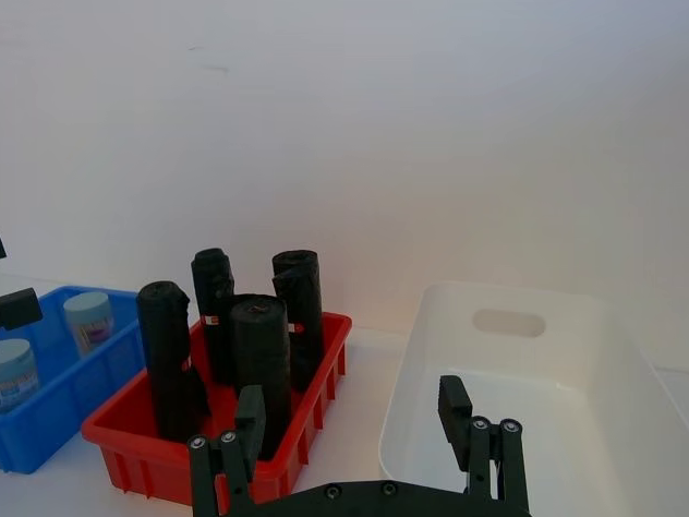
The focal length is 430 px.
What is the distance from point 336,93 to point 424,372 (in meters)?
0.349

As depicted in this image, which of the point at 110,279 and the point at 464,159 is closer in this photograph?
the point at 464,159

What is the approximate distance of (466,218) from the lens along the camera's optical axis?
527mm

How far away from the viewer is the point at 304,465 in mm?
403

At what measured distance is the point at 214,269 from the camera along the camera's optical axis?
1.471ft

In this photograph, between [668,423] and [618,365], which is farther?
[618,365]

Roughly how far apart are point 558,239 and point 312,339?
310 millimetres

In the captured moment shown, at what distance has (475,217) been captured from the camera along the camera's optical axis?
0.523m

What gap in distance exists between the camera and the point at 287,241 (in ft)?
1.998

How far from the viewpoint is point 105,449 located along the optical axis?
35.3 centimetres

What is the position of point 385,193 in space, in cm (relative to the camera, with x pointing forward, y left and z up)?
(54.4, -5.2, 8.2)

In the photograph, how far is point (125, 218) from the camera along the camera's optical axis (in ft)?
2.196

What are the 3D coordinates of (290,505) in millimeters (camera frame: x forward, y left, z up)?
(102, 13, -59)

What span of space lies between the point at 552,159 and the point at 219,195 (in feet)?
1.412

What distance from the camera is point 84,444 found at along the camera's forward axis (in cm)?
41.9

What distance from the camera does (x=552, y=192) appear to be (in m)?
0.487

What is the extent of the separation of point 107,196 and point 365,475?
559mm

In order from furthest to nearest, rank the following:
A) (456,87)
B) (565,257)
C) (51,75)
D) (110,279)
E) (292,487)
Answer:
(110,279) > (51,75) > (565,257) > (456,87) > (292,487)

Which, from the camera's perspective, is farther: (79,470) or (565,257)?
(565,257)

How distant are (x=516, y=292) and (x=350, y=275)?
0.726 feet

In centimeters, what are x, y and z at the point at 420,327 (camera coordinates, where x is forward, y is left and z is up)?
(44.5, -7.8, -7.2)

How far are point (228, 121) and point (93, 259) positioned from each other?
0.364 m

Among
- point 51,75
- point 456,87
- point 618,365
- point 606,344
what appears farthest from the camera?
point 51,75
